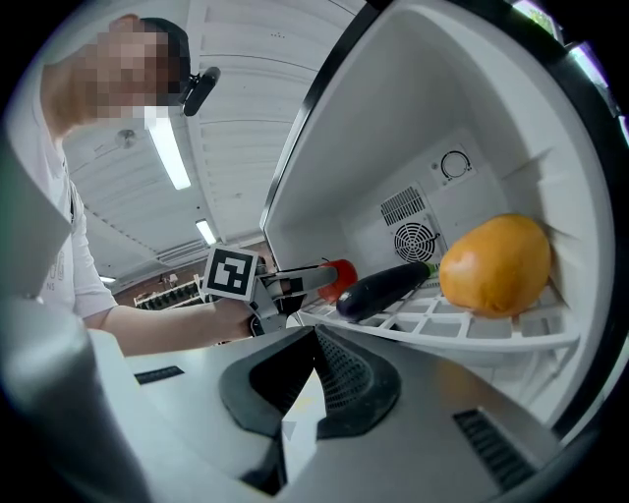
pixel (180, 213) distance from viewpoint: 2170 mm
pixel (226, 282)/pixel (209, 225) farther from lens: Pixel (209, 225)
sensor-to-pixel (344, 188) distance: 251 mm
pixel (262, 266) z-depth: 220 mm
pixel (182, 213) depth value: 2196 mm
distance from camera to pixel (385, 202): 279 mm
